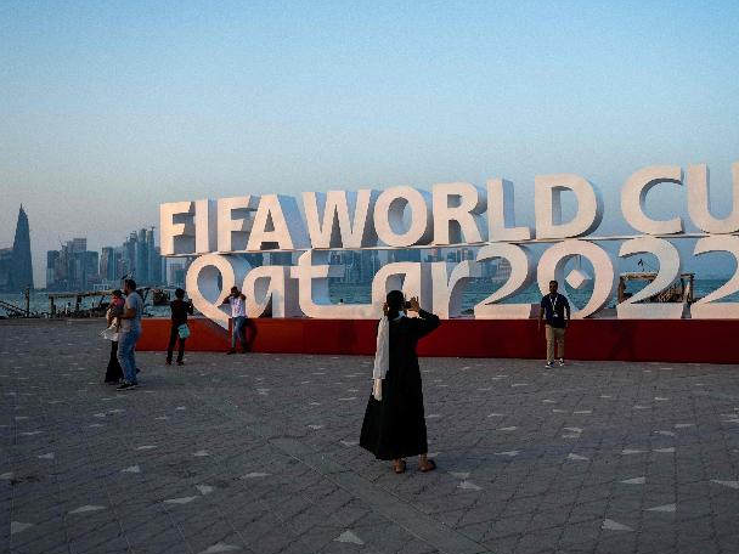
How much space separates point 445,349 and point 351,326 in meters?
2.48

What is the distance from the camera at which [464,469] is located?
6.55m

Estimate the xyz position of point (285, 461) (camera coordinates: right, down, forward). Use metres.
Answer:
(-0.84, 1.84, 7.08)

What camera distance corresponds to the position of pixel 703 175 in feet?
45.7

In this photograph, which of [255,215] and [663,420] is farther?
[255,215]

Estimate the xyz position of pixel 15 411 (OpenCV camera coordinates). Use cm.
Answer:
(-513, 196, 1061)

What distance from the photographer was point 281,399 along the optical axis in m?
11.0

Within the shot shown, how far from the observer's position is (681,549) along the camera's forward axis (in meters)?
4.31

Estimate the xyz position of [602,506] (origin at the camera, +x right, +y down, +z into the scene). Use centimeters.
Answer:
(179, 176, 528)

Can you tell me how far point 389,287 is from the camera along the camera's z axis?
57.6 ft

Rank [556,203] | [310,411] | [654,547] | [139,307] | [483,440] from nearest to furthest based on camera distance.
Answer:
[654,547], [483,440], [310,411], [139,307], [556,203]

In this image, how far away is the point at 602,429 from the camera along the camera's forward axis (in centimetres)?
799

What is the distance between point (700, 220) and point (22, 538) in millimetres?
13099

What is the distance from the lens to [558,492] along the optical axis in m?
5.66

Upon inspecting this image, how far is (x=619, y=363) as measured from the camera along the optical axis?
14.3 metres

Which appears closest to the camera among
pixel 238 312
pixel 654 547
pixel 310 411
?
pixel 654 547

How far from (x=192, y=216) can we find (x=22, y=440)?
1207cm

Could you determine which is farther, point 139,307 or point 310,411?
point 139,307

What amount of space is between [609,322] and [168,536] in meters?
11.9

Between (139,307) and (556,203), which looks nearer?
(139,307)

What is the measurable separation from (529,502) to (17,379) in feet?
40.1

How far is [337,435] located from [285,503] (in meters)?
2.55

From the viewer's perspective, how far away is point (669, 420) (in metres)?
8.34
